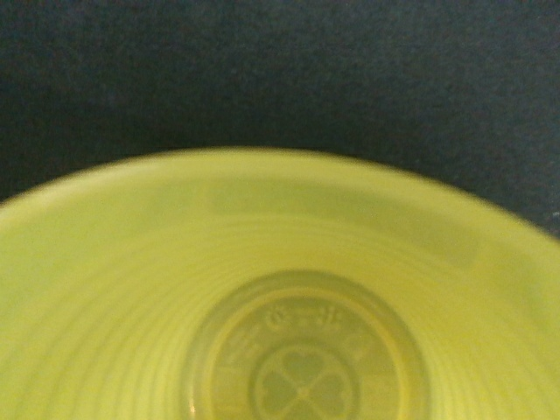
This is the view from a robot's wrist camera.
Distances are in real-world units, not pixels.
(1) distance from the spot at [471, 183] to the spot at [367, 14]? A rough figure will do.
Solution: I'd say 5 centimetres.
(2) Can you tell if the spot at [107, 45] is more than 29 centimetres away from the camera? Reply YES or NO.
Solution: NO
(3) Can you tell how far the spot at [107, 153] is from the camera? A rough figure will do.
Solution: 15 centimetres or so.
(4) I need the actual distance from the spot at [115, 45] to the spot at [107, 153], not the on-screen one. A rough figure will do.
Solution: About 3 centimetres.
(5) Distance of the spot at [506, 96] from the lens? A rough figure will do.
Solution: Looks like 15 centimetres.
